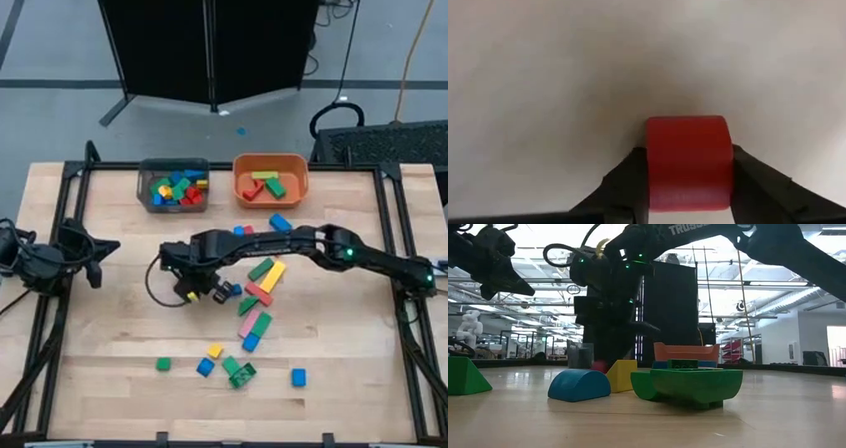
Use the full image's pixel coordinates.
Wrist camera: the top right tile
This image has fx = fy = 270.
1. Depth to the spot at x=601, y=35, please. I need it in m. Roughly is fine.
0.10
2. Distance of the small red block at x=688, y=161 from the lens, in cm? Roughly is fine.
9
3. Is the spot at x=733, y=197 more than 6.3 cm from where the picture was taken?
yes
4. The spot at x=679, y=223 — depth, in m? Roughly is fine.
0.13
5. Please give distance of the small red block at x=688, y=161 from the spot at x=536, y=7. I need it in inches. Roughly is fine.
3
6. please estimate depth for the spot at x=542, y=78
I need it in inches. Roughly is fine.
4
